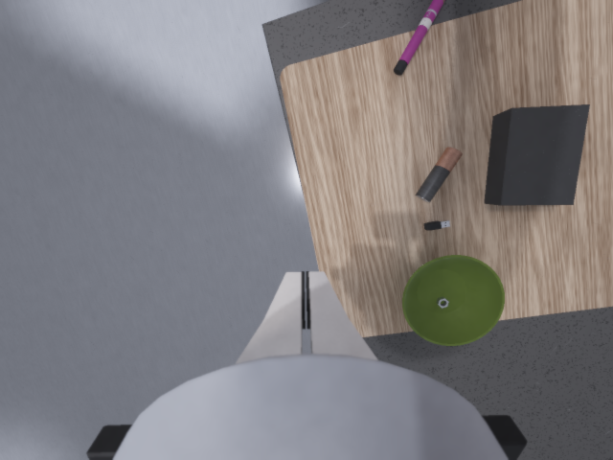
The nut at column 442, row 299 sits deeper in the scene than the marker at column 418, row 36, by 0.053 m.
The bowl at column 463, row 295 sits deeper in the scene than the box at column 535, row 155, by 0.067 m.
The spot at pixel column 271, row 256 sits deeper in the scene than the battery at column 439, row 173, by 0.731 m.
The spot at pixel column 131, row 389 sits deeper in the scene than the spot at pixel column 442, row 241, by 0.889 m.
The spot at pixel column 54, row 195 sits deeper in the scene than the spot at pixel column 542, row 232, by 0.764 m.
